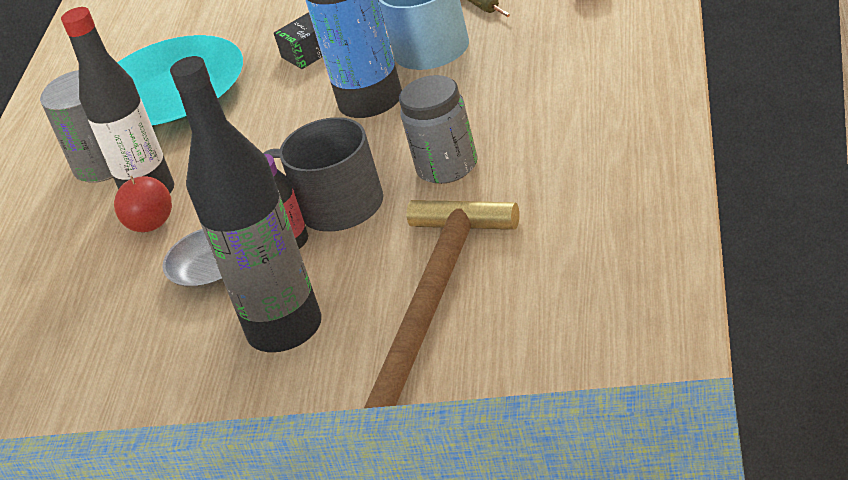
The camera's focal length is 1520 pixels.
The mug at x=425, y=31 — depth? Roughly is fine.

1.7 meters

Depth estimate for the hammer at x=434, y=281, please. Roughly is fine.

1.4 meters

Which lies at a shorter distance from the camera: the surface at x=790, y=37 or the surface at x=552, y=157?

the surface at x=552, y=157

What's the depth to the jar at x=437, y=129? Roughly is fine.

1.5 meters

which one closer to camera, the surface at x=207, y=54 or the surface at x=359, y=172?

the surface at x=359, y=172

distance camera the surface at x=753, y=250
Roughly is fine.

2.7 meters

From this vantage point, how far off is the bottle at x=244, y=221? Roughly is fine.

1.3 meters

